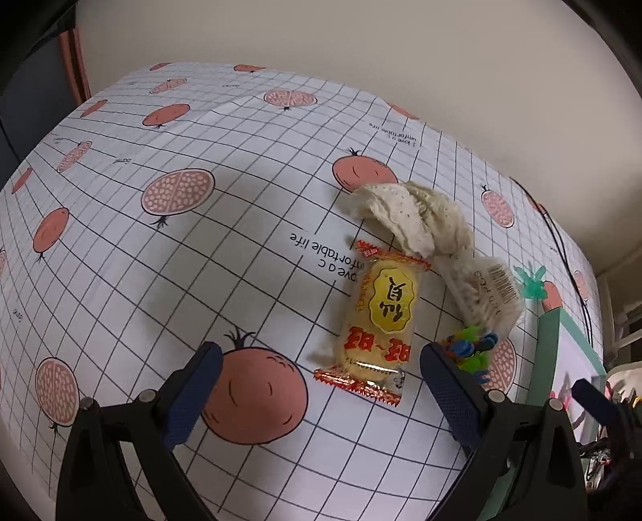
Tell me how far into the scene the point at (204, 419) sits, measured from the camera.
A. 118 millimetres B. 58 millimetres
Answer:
A
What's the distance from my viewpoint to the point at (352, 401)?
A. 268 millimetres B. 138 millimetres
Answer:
B
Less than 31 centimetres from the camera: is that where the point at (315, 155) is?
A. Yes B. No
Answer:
A
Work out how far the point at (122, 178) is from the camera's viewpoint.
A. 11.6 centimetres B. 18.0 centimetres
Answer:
B
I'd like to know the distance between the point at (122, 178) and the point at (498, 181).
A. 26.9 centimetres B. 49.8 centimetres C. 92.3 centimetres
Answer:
B
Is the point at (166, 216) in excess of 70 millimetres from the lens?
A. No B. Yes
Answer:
B
